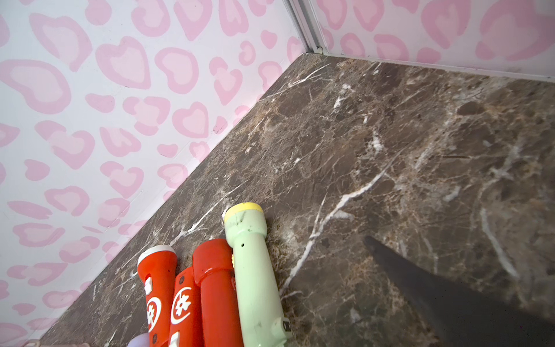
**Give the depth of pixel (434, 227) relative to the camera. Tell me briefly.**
14.3 cm.

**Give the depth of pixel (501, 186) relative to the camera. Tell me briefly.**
13.4 cm.

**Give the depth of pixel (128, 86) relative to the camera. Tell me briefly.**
35.0 cm.

